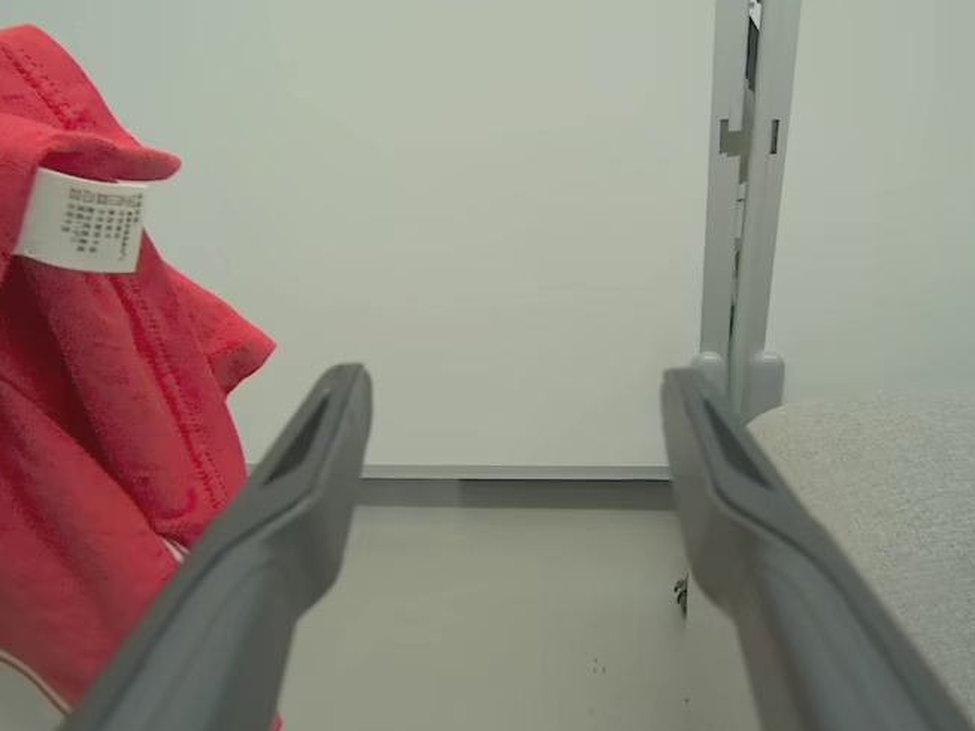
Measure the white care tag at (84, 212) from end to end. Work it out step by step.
Physical size ≈ 2.5 cm
Edge pixels: (71, 271), (92, 181)
Size in the image = √((92 − 71)² + (271 − 181)²) = 92 px
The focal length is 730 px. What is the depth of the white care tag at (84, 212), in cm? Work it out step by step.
Distance = focal length × physical size ÷ size in the image = 730 × 2.5 ÷ 92 = 19.8 cm
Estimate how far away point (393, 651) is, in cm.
76.9
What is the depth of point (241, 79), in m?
0.79
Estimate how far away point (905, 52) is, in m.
0.70
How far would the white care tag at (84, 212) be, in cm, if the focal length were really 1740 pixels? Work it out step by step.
Distance = focal length × physical size ÷ size in the image = 1740 × 2.5 ÷ 92 = 47.3 cm
